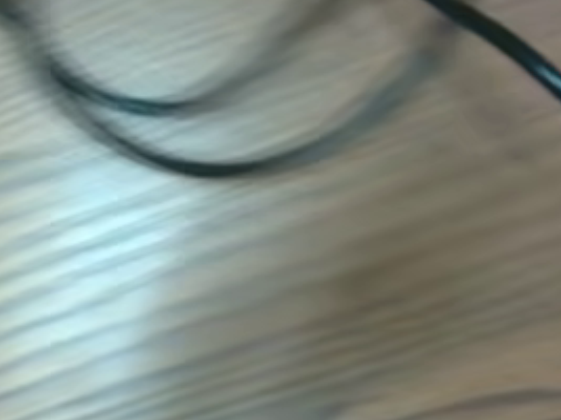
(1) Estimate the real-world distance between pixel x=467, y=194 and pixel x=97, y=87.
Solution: 13.0 centimetres.
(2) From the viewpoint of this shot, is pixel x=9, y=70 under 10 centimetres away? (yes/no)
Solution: No.
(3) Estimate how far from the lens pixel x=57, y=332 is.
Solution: 23.2 centimetres.
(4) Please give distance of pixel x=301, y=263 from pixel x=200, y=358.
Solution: 4.8 centimetres.
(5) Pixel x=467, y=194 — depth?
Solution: 23.9 centimetres.
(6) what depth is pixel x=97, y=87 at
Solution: 23.3 centimetres.
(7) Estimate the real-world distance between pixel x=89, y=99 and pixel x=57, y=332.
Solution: 8.3 centimetres.
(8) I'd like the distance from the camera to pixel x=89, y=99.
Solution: 23.3 centimetres.
